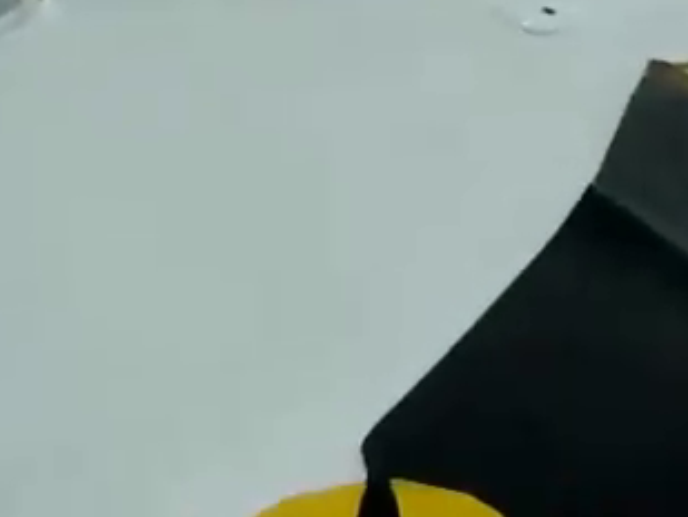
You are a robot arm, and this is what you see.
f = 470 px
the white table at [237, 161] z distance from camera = 0.21 m
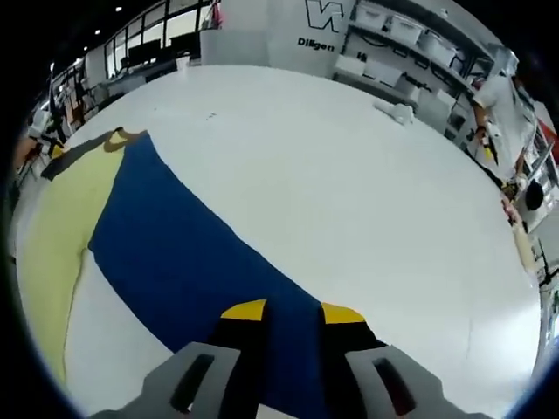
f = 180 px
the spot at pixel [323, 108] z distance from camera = 0.36 m
